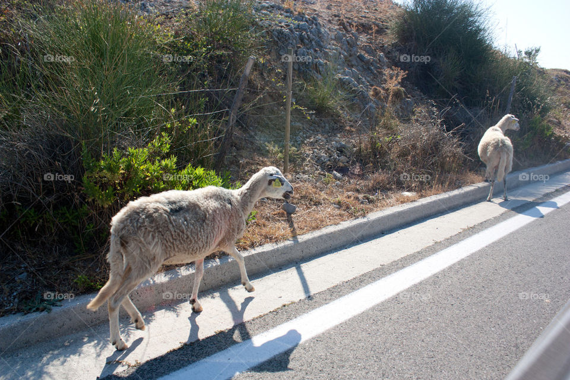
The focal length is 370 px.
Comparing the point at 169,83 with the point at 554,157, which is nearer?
the point at 169,83

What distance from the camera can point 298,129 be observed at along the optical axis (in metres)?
8.44

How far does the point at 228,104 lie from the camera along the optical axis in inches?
294

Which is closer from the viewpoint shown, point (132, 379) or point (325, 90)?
point (132, 379)

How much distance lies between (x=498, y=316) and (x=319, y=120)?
6.06 meters

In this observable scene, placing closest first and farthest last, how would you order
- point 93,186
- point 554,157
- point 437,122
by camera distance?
point 93,186 → point 437,122 → point 554,157

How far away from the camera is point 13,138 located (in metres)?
4.15

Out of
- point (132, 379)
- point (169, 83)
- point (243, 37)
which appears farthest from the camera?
point (243, 37)

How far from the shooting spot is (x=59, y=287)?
143 inches

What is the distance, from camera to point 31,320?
3.18 m

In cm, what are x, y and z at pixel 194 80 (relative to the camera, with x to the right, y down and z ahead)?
(-174, -210, 712)

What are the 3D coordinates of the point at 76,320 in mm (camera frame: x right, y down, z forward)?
(-1919, 1198, 3414)

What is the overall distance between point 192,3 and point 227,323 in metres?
7.20

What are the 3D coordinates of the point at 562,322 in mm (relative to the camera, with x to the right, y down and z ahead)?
(668, 318, 894)

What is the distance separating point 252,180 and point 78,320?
226 cm

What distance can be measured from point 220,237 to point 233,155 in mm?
3257

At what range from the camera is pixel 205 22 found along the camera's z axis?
7.60 m

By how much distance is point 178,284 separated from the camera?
4.02 meters

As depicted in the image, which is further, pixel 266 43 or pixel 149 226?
pixel 266 43

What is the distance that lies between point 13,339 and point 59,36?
13.3 feet

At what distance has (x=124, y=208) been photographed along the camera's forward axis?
3.25 meters

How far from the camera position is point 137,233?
3145mm

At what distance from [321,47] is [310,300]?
8.11 m
